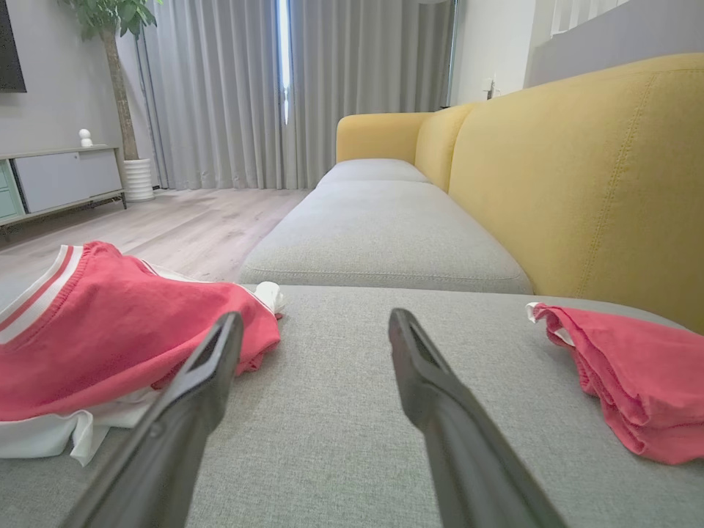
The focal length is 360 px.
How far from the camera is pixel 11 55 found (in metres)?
2.049

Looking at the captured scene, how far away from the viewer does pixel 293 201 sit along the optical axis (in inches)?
120.96

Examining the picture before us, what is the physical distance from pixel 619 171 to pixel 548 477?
50.0 centimetres

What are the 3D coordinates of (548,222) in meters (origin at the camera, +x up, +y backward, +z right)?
(0.072, -0.693, 0.350)

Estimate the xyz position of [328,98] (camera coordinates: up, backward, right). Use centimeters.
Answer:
(154.5, -350.6, -23.3)

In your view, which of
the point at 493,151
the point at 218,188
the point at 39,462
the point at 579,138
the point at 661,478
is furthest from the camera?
the point at 218,188

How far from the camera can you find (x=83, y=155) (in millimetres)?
2352

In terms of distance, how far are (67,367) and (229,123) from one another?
3.856 metres

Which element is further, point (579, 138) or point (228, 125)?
point (228, 125)

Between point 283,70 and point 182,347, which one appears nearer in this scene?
point 182,347

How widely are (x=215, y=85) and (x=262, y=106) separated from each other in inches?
19.36

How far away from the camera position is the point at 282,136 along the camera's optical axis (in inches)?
142.98

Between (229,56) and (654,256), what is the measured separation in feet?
12.461

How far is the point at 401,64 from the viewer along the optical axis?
340.0 cm

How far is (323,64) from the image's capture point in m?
3.422

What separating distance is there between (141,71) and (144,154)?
2.572 ft

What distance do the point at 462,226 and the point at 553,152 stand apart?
247mm

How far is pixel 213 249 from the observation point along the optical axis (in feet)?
6.060

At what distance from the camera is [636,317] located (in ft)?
1.546

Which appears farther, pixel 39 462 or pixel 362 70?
pixel 362 70

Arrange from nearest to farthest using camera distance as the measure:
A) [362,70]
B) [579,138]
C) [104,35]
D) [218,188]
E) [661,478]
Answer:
[661,478] → [579,138] → [104,35] → [362,70] → [218,188]

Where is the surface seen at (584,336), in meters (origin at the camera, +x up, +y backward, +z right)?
(-0.056, -0.293, 0.179)

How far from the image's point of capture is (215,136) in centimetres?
364.7
